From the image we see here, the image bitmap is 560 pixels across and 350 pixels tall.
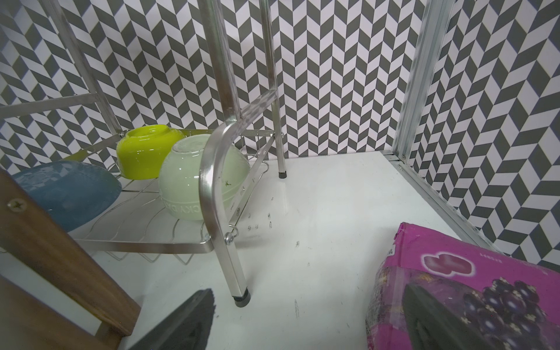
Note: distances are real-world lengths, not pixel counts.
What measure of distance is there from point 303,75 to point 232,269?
0.37 meters

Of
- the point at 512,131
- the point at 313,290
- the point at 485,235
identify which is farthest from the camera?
the point at 485,235

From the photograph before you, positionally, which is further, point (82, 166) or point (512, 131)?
point (512, 131)

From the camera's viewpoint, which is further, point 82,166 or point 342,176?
point 342,176

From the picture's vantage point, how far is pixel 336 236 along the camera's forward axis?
27.2 cm

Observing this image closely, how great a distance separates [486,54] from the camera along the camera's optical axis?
296 mm

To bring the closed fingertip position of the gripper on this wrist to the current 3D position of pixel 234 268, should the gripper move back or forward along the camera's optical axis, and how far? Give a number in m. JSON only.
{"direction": "forward", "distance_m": 0.074}

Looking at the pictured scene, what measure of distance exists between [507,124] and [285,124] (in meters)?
0.36

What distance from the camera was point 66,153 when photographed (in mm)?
429

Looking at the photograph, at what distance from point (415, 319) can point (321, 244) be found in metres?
0.19

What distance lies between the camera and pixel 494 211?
0.31 metres

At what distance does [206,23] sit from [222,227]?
134 mm

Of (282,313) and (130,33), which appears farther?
(130,33)

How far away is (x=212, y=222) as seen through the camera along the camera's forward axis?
14.5 centimetres

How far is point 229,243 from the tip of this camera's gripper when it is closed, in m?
0.08

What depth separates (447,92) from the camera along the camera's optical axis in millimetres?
367

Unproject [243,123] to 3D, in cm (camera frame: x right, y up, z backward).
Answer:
(-4.2, 4.8, -17.6)

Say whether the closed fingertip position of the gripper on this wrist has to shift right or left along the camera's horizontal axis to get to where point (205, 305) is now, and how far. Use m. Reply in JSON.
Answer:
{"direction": "left", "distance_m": 0.042}

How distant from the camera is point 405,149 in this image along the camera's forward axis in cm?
48.5

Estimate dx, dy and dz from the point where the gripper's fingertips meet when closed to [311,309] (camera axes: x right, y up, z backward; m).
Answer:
(0.016, -0.070, -0.104)

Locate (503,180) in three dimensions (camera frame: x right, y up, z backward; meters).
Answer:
(0.318, 0.001, -0.292)

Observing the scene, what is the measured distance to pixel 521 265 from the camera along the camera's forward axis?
163 millimetres

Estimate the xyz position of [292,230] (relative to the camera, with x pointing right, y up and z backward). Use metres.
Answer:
(0.004, -0.067, -0.282)

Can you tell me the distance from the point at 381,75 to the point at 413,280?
15.64 inches

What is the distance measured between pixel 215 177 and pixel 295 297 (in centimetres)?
14.8

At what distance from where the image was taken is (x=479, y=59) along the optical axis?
30.7cm

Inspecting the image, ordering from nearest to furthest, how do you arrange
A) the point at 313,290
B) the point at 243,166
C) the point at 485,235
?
the point at 313,290 < the point at 243,166 < the point at 485,235
